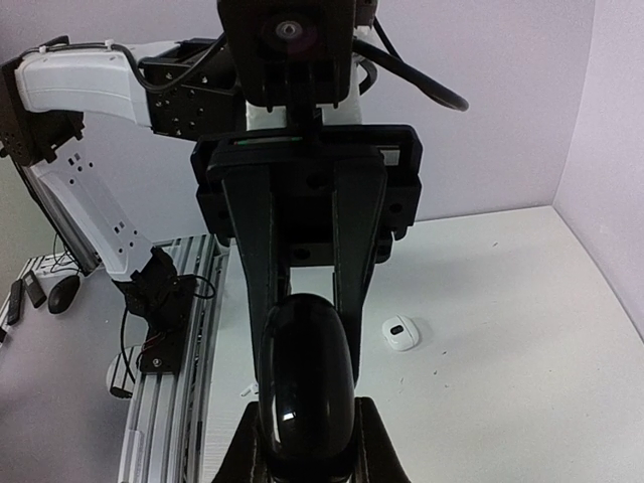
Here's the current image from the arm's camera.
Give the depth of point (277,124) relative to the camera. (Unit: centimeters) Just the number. 14.6
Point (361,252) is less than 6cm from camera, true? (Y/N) N
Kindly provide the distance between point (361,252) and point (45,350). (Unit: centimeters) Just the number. 71.2
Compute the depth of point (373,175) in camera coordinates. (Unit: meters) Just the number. 0.127
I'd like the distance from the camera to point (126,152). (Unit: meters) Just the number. 0.540
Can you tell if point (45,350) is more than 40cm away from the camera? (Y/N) Y
